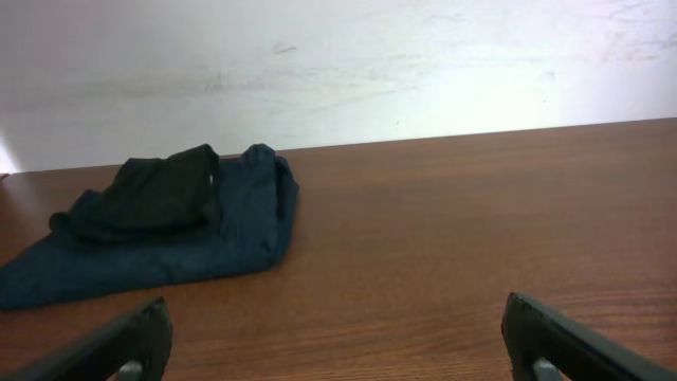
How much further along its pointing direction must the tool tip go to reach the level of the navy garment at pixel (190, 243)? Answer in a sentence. The fingertips would come level with the navy garment at pixel (190, 243) after a forward move of 0.211 m.
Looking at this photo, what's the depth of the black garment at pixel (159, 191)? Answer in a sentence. From the viewpoint of this photo, the black garment at pixel (159, 191) is 0.396 m away.
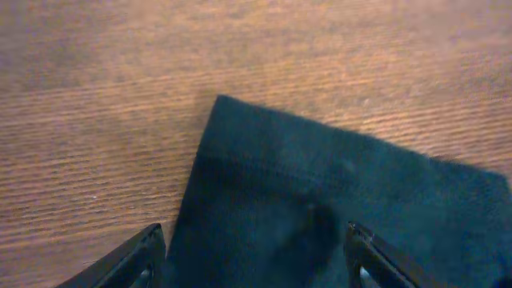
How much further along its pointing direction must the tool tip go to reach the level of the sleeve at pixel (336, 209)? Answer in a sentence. The fingertips would come level with the sleeve at pixel (336, 209) after a forward move of 0.015 m.
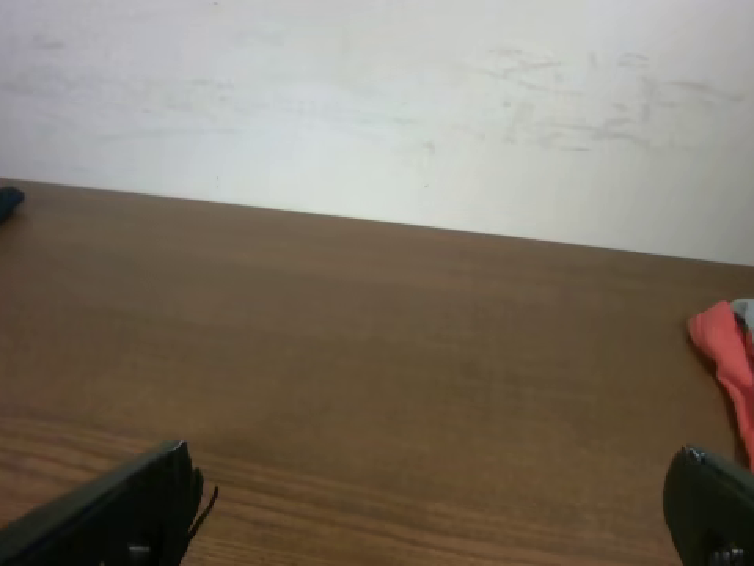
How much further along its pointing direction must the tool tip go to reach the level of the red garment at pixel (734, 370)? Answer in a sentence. The fingertips would come level with the red garment at pixel (734, 370) after a forward move of 0.252 m.
